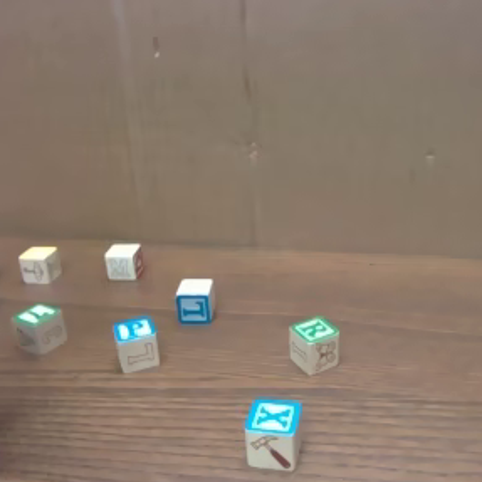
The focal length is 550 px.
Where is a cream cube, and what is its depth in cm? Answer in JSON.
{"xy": [272, 425], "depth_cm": 32.5}
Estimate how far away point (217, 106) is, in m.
0.591
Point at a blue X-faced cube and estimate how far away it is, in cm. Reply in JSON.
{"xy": [197, 288], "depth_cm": 49.3}
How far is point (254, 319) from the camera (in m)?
0.501
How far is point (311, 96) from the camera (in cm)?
56.7
